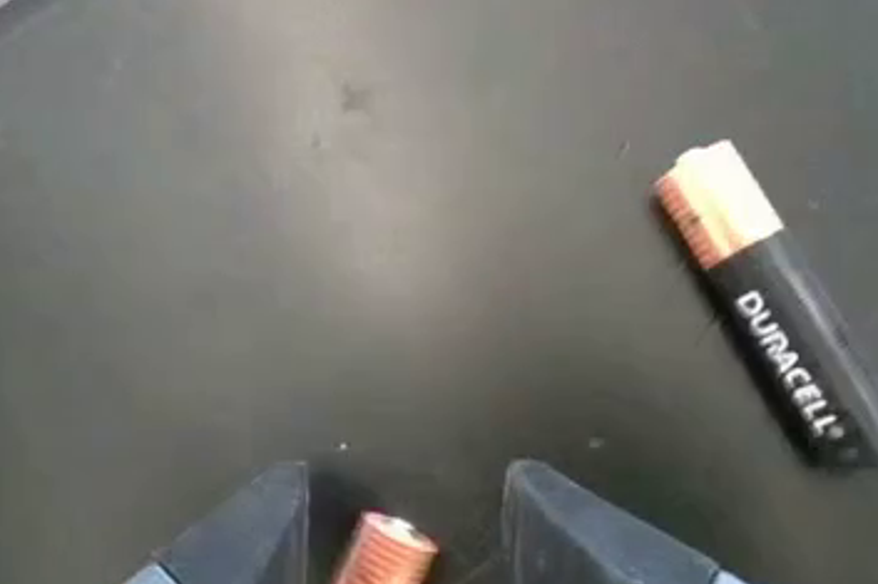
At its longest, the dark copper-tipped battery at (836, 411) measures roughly 0.044 meters.
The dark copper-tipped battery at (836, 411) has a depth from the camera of 0.096 meters.
